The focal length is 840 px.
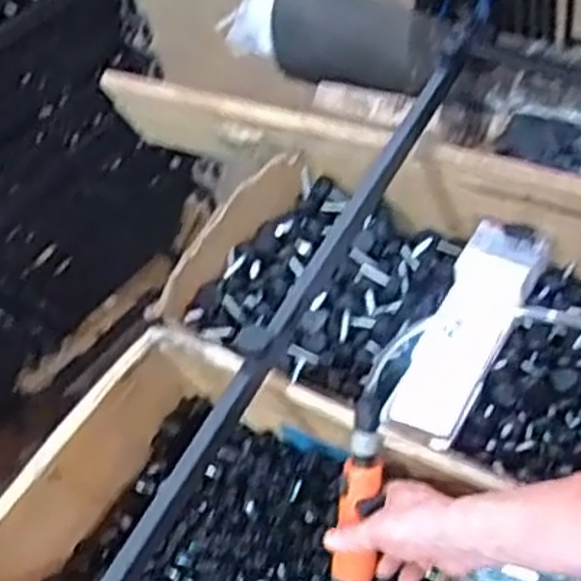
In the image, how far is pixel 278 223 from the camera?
107.0 cm

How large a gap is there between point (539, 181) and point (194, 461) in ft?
1.598

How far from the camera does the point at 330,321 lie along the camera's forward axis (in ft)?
3.135

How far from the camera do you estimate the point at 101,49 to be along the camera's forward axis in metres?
1.698

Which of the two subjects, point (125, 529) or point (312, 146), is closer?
point (125, 529)

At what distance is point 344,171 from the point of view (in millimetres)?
1063

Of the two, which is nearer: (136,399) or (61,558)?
(61,558)

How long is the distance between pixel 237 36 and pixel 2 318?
27.05 inches

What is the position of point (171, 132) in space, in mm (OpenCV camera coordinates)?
(-150, -201, 1172)

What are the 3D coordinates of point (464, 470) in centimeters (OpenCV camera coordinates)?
(15.5, 16.0, 72.1)

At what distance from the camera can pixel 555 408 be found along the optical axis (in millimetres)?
875

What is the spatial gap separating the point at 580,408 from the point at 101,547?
0.529m

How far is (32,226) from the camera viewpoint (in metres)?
1.921

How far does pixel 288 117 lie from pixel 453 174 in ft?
0.682

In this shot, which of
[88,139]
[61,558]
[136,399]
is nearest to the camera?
[61,558]

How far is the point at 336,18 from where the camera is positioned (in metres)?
1.129

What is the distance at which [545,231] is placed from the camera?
94.3 centimetres

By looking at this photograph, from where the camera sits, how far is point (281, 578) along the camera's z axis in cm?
82.9

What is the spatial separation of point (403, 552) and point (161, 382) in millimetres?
393

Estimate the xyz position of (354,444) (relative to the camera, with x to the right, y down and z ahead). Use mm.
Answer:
(58, 139, 745)

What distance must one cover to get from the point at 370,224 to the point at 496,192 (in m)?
0.157

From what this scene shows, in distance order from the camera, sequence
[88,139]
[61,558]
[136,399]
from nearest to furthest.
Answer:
[61,558]
[136,399]
[88,139]

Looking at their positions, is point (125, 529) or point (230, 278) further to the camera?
point (230, 278)
